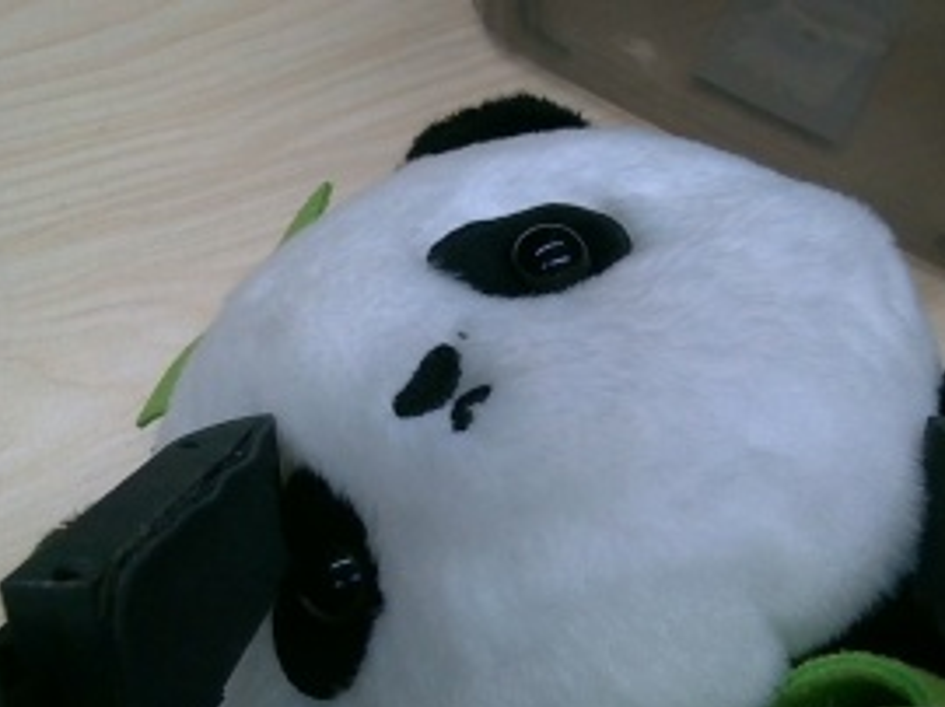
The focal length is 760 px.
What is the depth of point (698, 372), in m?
0.08
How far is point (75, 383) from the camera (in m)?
0.19
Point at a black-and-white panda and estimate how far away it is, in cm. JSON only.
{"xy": [579, 509], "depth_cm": 7.3}
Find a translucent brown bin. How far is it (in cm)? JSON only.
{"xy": [911, 124], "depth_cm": 23.9}
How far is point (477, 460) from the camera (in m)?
0.08
